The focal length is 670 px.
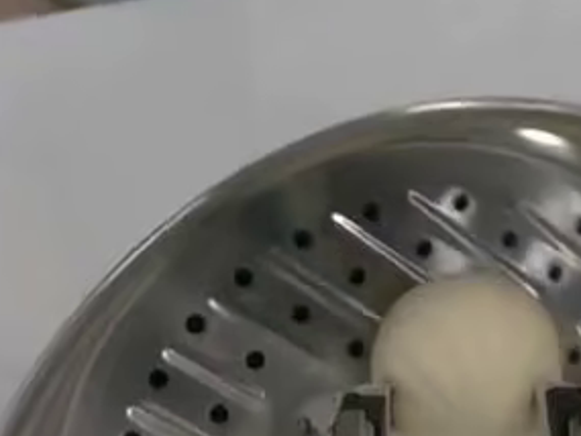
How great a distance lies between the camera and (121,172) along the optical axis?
1.280ft

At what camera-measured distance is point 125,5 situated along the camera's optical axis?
0.40 metres

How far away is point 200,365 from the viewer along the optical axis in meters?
0.25

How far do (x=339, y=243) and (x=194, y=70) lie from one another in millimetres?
178

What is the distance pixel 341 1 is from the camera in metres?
0.40

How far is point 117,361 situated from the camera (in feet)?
0.81

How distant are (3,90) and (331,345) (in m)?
0.24

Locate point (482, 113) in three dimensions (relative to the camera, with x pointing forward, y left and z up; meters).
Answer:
(0.192, -0.056, 0.031)

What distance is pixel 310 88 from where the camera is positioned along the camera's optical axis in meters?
0.40

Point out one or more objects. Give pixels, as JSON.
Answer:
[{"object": "steamed baozi", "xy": [465, 365]}]

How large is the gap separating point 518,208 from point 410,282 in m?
0.05

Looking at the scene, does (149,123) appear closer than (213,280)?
No

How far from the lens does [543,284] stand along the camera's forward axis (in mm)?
263

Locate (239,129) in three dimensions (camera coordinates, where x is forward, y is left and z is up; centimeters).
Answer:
(39.5, 2.6, 5.0)

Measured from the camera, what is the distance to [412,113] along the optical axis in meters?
0.19

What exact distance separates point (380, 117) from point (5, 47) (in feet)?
0.89

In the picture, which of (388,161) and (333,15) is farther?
(333,15)
